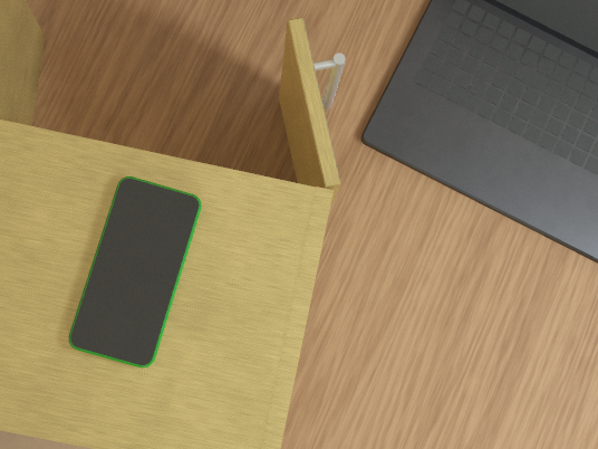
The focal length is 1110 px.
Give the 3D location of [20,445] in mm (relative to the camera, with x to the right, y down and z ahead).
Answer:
(-282, 223, 1145)

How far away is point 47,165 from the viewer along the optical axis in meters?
0.933

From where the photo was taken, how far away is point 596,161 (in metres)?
1.209

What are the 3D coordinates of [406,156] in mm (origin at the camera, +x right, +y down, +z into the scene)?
(117, -73, 1200)

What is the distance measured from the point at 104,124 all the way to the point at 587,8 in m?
0.533

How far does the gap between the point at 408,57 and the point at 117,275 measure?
46.4 cm

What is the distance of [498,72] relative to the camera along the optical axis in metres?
1.219

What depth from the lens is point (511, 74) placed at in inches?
48.02

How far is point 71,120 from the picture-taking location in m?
1.201

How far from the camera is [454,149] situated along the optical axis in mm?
1204

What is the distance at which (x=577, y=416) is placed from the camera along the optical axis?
117.6 centimetres

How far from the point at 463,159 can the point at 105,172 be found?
434 mm

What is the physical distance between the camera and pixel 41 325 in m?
0.912

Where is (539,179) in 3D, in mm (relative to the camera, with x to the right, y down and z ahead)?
(262, -49, 1203)

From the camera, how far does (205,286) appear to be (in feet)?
3.030
